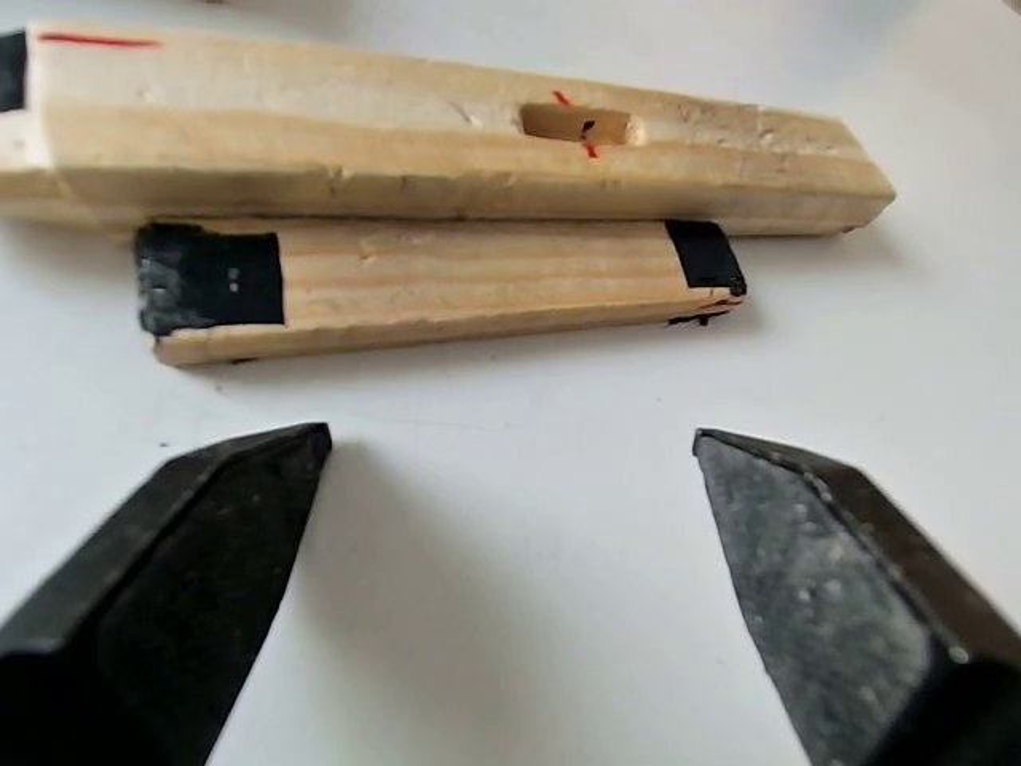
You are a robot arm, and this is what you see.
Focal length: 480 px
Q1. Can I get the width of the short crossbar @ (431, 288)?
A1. 2.6 cm

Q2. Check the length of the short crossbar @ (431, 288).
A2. 13.8 cm

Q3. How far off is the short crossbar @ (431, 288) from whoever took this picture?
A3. 10.2 cm

